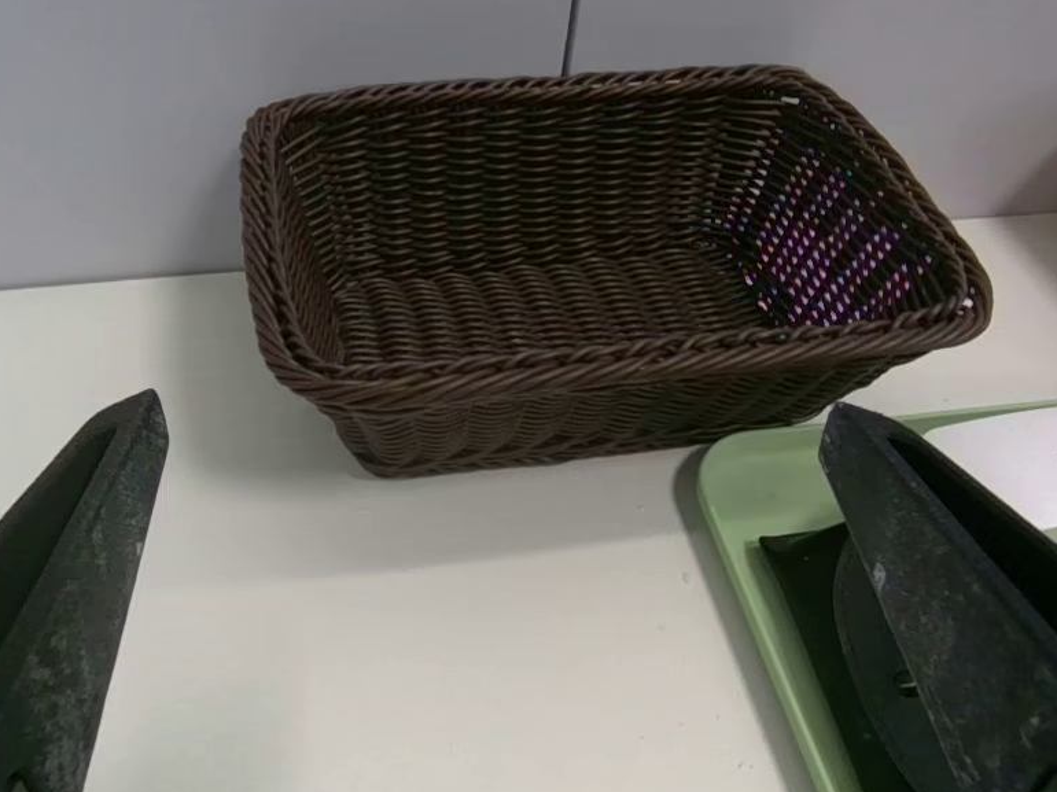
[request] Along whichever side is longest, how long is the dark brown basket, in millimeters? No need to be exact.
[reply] 297 mm
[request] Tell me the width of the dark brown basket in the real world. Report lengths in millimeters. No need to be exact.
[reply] 191 mm
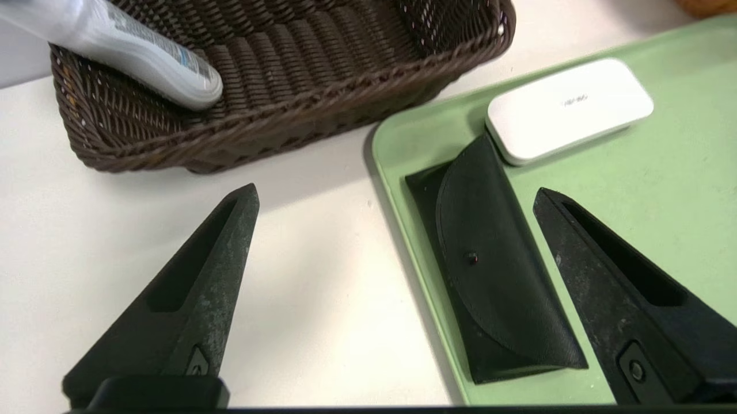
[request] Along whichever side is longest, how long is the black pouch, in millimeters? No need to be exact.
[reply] 157 mm
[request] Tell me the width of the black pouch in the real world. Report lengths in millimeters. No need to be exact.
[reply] 67 mm
